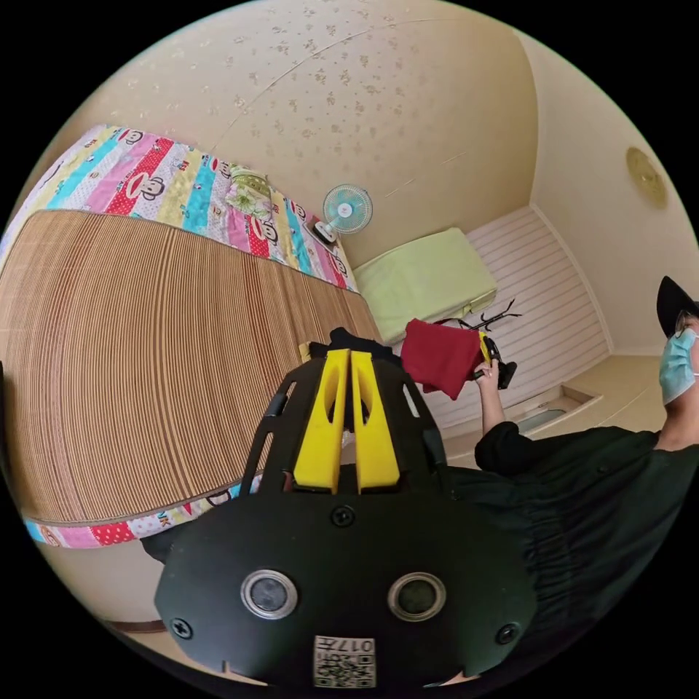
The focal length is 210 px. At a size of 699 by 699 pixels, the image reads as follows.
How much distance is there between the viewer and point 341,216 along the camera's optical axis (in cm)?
122.5

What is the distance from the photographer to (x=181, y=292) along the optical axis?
16.61 inches

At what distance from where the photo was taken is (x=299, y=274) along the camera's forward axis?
935 mm

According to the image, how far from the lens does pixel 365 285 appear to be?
224.8 centimetres

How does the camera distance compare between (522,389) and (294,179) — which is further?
(522,389)

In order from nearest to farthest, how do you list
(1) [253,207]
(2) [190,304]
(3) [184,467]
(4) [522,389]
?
1. (3) [184,467]
2. (2) [190,304]
3. (1) [253,207]
4. (4) [522,389]

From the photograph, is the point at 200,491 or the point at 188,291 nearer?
the point at 200,491

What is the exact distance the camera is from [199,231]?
52.3 cm

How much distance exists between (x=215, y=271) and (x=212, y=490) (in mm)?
617

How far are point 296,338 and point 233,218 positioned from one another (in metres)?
0.634

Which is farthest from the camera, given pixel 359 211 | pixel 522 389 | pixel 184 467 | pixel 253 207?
pixel 522 389

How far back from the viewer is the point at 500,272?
1.974 m

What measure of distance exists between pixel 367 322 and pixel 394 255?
1283mm

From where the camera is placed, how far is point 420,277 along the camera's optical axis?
207.3 cm

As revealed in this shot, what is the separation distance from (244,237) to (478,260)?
2.271m

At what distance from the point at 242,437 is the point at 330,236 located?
146.4cm

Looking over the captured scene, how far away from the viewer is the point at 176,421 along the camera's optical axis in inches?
12.64

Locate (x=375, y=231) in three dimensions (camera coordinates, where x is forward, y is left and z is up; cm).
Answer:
(180.0, -23.6, 123.2)

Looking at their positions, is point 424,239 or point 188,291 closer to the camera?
point 188,291

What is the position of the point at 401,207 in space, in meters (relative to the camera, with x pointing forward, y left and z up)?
(1.564, -0.461, 1.370)

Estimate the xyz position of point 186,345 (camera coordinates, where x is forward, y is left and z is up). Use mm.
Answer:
(400, 396, 26)

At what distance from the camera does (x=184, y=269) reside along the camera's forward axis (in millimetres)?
443

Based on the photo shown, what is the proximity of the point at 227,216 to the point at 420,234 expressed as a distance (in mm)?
2020
